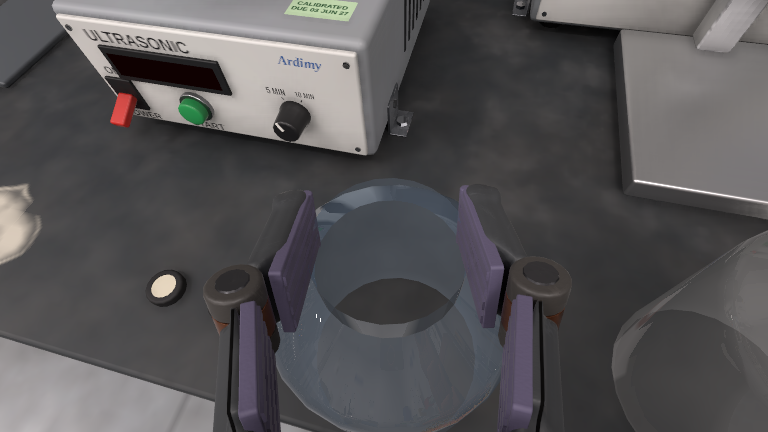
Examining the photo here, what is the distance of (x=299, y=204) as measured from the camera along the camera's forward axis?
0.433ft

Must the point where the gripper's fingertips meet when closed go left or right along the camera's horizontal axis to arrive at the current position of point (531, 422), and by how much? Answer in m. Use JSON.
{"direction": "right", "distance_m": 0.026}

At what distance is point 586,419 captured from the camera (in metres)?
0.236

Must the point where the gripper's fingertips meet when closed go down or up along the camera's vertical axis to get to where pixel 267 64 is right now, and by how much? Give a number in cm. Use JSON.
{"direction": "up", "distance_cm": 11.1}

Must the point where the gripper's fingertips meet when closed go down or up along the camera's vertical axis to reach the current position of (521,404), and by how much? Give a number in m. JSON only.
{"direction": "down", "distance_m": 0.027}

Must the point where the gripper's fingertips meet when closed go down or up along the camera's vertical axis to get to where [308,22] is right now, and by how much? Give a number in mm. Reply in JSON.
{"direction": "up", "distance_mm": 133}

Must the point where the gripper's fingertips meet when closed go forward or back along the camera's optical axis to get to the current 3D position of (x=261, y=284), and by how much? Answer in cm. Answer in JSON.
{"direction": "back", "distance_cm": 3.5}

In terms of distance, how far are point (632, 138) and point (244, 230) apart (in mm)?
324

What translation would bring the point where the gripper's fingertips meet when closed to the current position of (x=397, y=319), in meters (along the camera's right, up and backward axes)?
(0.008, -0.064, -0.137)

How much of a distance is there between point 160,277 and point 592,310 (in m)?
0.307

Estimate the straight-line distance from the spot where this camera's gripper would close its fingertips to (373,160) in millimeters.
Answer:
221

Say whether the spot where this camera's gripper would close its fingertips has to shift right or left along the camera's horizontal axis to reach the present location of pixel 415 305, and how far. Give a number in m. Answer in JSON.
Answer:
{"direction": "right", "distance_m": 0.021}

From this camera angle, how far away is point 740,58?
1.219 ft

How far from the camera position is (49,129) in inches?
15.24

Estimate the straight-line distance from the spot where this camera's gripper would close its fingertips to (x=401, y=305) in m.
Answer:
0.153

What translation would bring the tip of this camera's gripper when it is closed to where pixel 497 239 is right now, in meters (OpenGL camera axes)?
(0.031, 0.000, 0.025)

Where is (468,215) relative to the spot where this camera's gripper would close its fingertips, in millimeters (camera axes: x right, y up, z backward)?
(26, 7, 9)

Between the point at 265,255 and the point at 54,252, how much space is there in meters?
0.305

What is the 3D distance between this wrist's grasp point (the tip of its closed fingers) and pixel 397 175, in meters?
0.208

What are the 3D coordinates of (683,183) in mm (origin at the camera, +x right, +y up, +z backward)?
(226, 25, -299)
